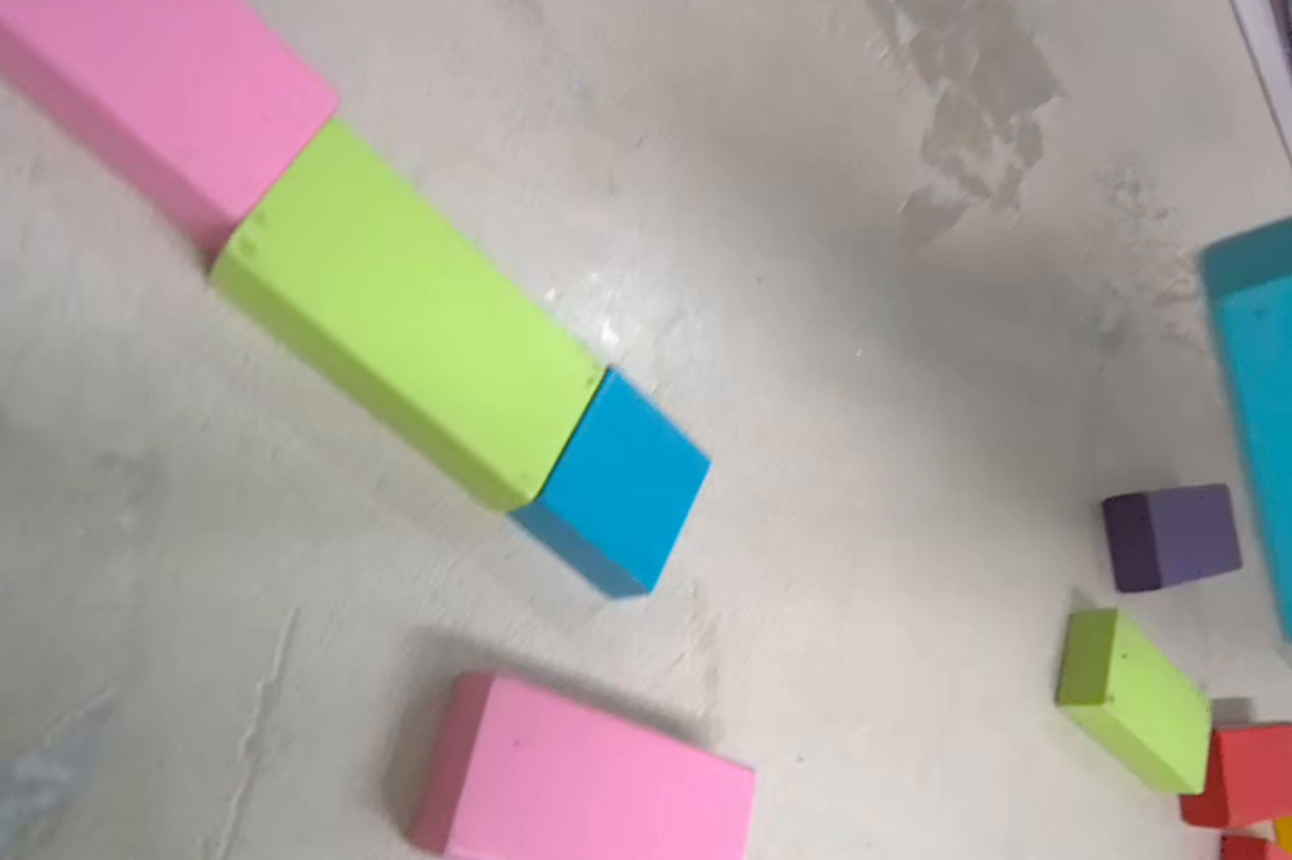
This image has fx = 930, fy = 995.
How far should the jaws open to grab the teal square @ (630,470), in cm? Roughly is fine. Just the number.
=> 3
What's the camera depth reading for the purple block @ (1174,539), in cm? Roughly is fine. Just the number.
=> 29
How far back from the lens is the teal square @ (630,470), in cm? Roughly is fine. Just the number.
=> 17
